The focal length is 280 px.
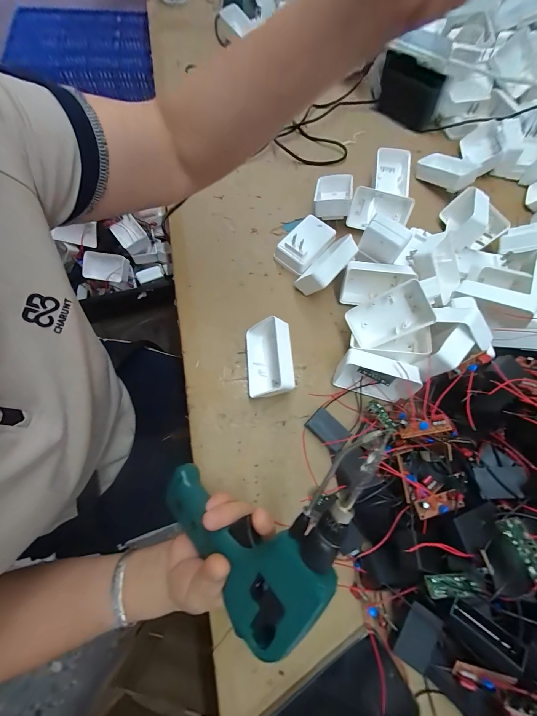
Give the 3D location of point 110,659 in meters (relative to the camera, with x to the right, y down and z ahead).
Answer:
(-0.471, 0.900, 0.827)

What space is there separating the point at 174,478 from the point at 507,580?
1.024 feet

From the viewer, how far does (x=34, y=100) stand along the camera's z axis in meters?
0.18

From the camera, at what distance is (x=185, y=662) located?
58.2cm

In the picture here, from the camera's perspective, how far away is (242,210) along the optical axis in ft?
1.48

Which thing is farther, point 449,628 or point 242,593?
point 449,628

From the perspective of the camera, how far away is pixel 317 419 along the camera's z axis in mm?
330

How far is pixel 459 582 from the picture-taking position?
250 millimetres

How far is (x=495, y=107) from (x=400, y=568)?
2.669 feet

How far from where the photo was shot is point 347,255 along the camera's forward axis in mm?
369

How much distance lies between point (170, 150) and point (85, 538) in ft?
1.57

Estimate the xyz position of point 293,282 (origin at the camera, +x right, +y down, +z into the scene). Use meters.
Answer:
(0.036, -0.109, 0.402)

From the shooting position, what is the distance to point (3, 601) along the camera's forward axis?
0.25 metres

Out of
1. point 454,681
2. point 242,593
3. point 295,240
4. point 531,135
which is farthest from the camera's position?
point 531,135

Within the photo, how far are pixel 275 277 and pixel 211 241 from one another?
0.12 metres

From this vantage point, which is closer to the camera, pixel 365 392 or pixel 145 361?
pixel 365 392

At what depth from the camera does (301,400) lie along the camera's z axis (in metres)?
0.35

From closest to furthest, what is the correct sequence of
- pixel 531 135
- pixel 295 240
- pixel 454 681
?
pixel 454 681
pixel 295 240
pixel 531 135

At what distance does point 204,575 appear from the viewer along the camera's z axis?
21.0 centimetres

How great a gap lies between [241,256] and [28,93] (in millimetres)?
262

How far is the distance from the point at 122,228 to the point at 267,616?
2.298 ft

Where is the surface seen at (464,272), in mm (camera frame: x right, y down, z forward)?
(289, -126, 408)

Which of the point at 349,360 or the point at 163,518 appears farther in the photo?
the point at 163,518
